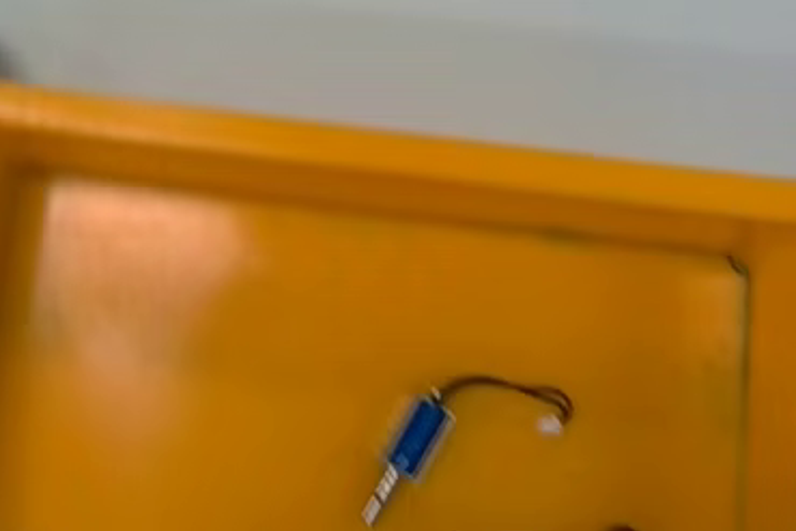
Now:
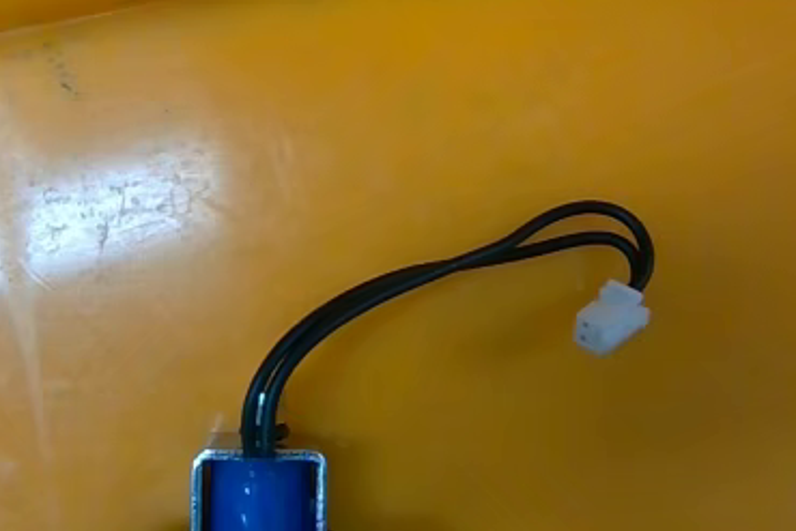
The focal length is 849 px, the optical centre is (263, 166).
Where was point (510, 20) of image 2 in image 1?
[555, 266]
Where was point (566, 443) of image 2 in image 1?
[530, 404]
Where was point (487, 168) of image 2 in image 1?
[532, 311]
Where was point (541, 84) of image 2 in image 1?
[557, 290]
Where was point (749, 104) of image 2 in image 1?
[621, 318]
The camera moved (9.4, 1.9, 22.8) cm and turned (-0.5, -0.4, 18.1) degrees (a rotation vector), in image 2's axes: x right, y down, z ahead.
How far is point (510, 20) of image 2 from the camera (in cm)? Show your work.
Same point in image 1: (555, 266)
Lens distortion: small
With the camera's turn undone = (555, 266) rotated by (0.5, 0.4, -18.1) degrees = (577, 162)
Disparity in y = 162 - 20 = 142 px
Pixels from centre = 162 - 166 = -4 px
Depth = (focal length * move down - pixels from centre * move ahead) / disparity = (849 * 1.9 - (-4) * 22.8) / 142 = (1613.1 - (-91.2)) / 142 = 1704.3 / 142 = 12.0 cm
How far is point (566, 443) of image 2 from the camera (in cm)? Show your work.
Same point in image 1: (530, 404)
Lens distortion: small
With the camera's turn undone = (530, 404) rotated by (0.5, 0.4, -18.1) degrees = (596, 301)
Disparity in y = 301 - 443 = -142 px
Pixels from centre = 301 - 166 = 135 px
Depth = (focal length * move down - pixels from centre * move ahead) / disparity = (849 * 1.9 - 135 * 22.8) / (-142) = (1613.1 - 3078) / (-142) = -1464.9 / (-142) = 10.3 cm
